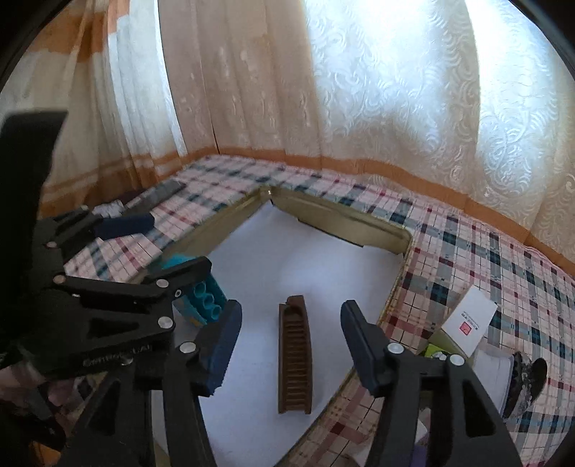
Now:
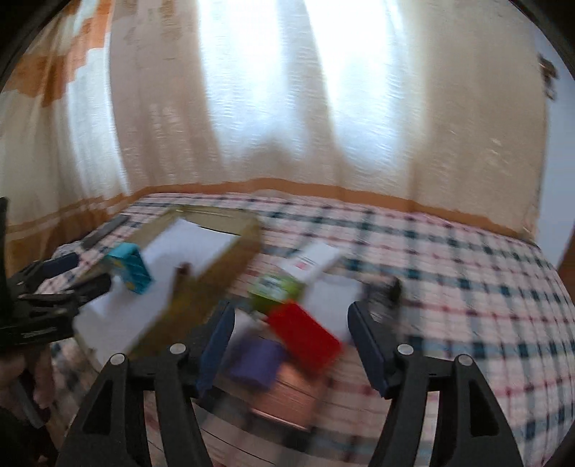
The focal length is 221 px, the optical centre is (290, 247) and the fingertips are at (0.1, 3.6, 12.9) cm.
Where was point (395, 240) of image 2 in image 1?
[520, 284]
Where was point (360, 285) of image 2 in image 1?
[510, 359]
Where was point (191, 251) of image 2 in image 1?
[285, 256]
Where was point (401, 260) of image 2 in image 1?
[527, 314]
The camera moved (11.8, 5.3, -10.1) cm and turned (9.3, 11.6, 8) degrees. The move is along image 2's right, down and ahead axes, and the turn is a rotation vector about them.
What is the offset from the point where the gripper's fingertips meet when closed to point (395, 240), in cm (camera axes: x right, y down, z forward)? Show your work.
Same point in image 1: (520, 284)
Lens distortion: too large to triangulate
Estimated depth ≈ 32.7 cm
Right of the camera ≈ 17.0 cm
Down from the camera ≈ -1.1 cm
From the fingertips = (right, down, depth) − fingertips = (17.0, -1.1, 32.7) − (0.1, 3.6, 12.9) = (16.9, -4.7, 19.8) cm
Would closing now pinch that exact spot? no
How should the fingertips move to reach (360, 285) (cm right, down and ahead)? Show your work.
Same point in image 1: (510, 359)
Lens distortion: too large to triangulate
Estimated depth ≈ 22.5 cm
Right of the camera ≈ 7.5 cm
Down from the camera ≈ 4.0 cm
From the fingertips = (right, down, depth) − fingertips = (7.5, 4.0, 22.5) − (0.1, 3.6, 12.9) = (7.4, 0.4, 9.6) cm
Would closing now pinch that exact spot? no
